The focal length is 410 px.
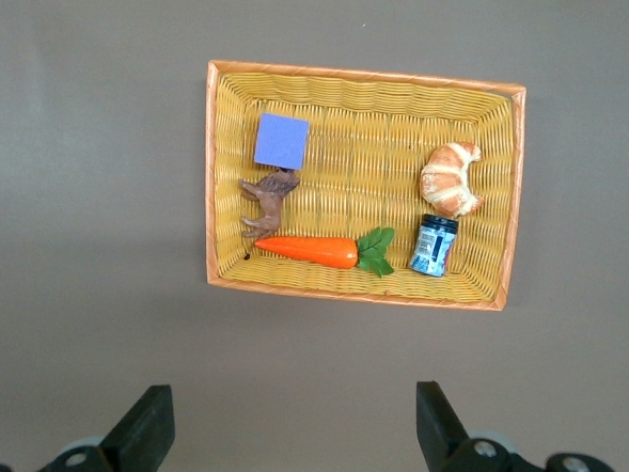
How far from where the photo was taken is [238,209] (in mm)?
570

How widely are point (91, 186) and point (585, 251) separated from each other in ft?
2.338

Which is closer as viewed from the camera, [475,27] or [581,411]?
[475,27]

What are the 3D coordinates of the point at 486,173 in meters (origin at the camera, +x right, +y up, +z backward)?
(0.232, 0.084, -0.550)

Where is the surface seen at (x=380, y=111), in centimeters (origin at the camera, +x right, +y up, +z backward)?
(9.0, 16.9, -56.0)

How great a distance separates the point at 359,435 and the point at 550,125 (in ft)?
1.725

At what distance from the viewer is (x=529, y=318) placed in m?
0.591

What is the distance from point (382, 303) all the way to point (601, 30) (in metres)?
0.474

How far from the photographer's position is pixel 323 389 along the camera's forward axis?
24.16 inches

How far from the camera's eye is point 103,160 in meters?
0.590

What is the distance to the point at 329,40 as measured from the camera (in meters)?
0.560

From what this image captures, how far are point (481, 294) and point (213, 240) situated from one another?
0.361 m

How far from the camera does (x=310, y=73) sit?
19.65 inches

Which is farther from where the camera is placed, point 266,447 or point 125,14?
point 266,447

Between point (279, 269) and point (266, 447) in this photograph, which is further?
point (266, 447)

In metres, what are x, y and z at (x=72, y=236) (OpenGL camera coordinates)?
(-0.351, -0.001, -0.603)

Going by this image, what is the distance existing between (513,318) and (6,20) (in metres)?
0.823

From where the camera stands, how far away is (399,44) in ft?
1.826

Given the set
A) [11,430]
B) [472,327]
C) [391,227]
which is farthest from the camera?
[11,430]

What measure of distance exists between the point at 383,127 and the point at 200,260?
0.320m

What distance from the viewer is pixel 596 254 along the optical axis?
0.576 metres

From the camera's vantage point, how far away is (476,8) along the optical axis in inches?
21.54

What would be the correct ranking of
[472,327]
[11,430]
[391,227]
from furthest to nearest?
1. [11,430]
2. [472,327]
3. [391,227]
